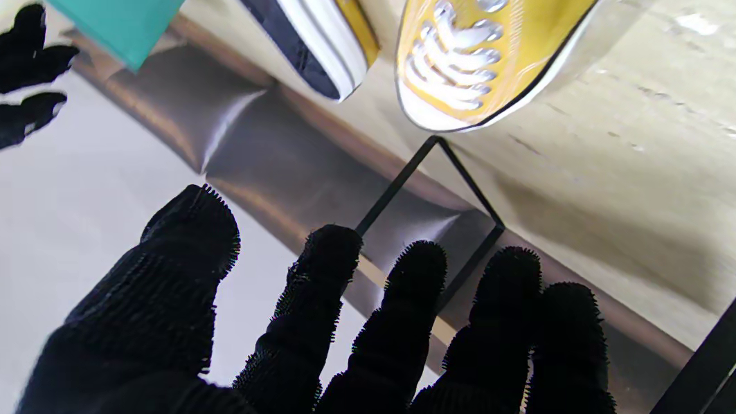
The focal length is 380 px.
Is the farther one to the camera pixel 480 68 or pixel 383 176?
pixel 383 176

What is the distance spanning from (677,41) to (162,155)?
70.7 cm

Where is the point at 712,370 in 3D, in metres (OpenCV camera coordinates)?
(0.166, 0.079, 0.194)

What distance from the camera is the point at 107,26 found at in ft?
1.471

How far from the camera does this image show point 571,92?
0.769 feet

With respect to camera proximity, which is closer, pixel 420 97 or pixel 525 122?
pixel 420 97

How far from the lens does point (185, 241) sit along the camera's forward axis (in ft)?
0.230

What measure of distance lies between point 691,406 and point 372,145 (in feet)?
1.555

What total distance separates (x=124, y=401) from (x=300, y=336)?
6.3 cm

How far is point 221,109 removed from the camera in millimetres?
668

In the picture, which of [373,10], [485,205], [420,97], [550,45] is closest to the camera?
[550,45]

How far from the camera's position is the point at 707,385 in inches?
7.63

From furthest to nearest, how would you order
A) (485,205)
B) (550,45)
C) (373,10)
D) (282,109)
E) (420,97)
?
(282,109)
(485,205)
(373,10)
(420,97)
(550,45)

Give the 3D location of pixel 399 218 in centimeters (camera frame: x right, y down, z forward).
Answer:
(4.4, 1.7, 56.9)

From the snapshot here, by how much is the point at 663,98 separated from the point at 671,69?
0.020m

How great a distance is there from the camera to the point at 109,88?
69.3 cm

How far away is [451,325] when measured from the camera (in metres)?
0.523

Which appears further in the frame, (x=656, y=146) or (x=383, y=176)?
(x=383, y=176)

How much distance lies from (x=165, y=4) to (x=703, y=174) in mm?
594

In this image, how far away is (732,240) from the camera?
0.252 metres

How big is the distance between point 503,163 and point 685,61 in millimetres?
203

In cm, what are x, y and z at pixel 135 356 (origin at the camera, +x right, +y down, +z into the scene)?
(-3.6, 2.3, 5.6)

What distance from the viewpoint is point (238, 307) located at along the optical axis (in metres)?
0.577
